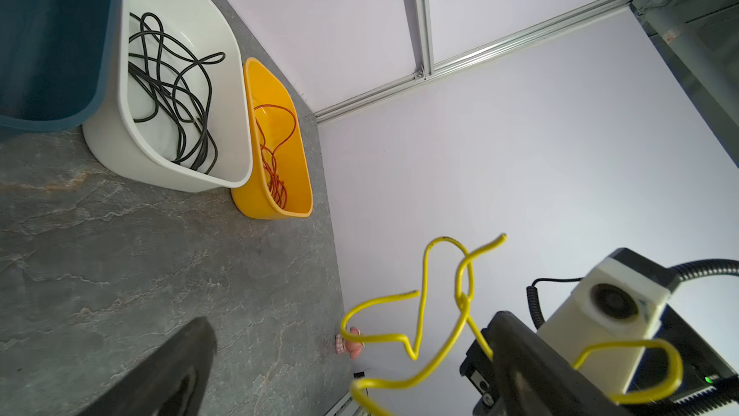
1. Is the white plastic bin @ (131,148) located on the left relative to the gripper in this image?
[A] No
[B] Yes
B
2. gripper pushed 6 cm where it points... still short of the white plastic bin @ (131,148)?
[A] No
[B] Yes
B
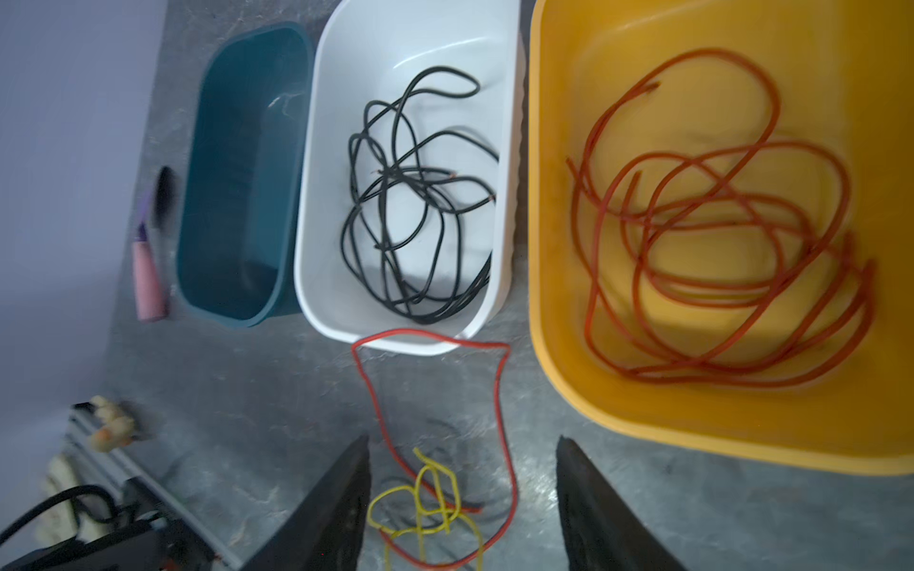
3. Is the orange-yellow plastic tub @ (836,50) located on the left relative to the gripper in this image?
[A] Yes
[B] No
B
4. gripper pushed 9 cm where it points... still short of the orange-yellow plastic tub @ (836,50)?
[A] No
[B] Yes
B
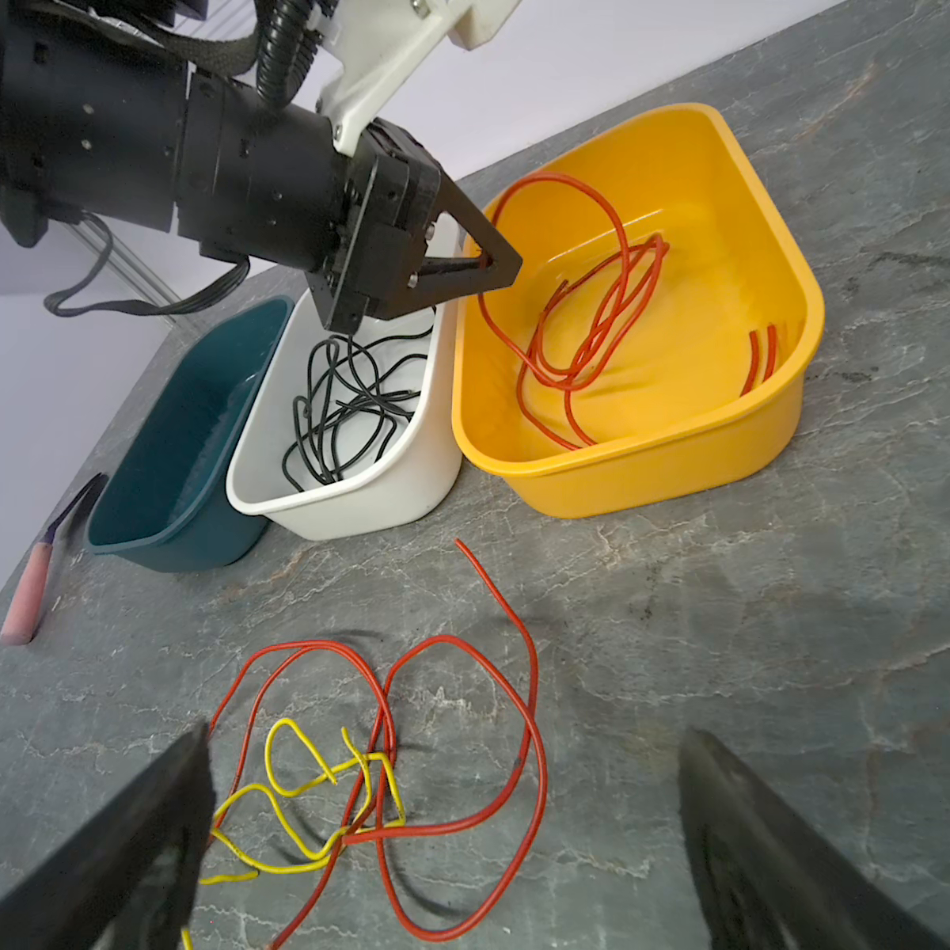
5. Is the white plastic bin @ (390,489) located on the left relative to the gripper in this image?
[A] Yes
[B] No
A
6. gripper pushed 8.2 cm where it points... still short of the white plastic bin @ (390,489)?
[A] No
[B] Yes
B
